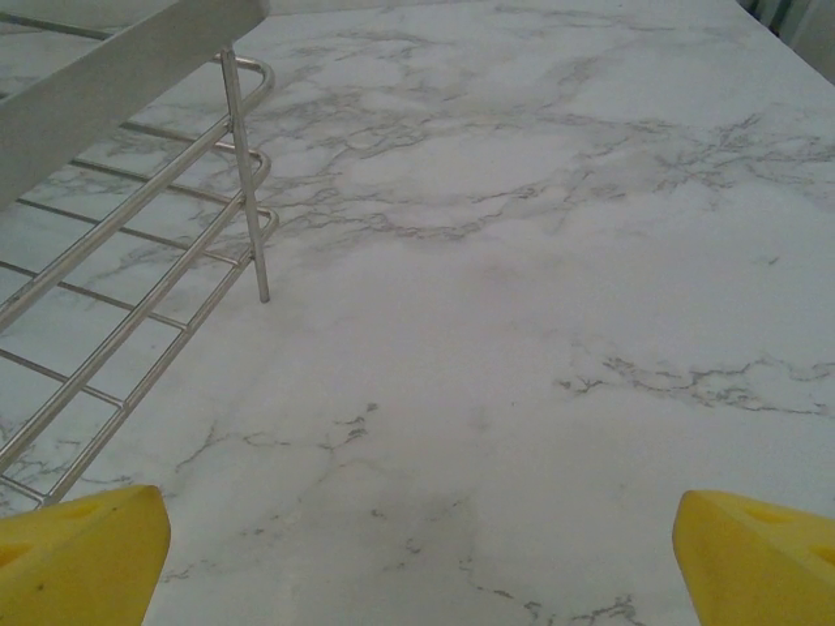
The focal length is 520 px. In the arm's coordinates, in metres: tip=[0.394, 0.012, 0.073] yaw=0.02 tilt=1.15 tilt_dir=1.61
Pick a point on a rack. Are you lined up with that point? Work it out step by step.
Rack: at (244, 176)
Where the gripper would land if lowered vertically: (430, 595)
Gap right in the image ≈ -0.055 m
Gap up in the image ≈ 0.103 m
Image right, in the arm's axes = (cos(yaw), sin(yaw)) = (cos(0.02), sin(0.02)) = (1.000, 0.020)
Image up, in the arm's axes = (-sin(yaw), cos(yaw)) = (-0.020, 1.000)
Move = gap right × image right + gap up × image up = -0.055 × (1.000, 0.020) + 0.103 × (-0.020, 1.000) = (-0.057, 0.102) m
Target = tip + move = (0.394, 0.012) + (-0.057, 0.102) = (0.337, 0.114) m
Distance to move = √((-0.057)² + 0.102²) = 0.117 m
Lined up (within 0.02 m)? 0.117 ≥ 0.02, so no
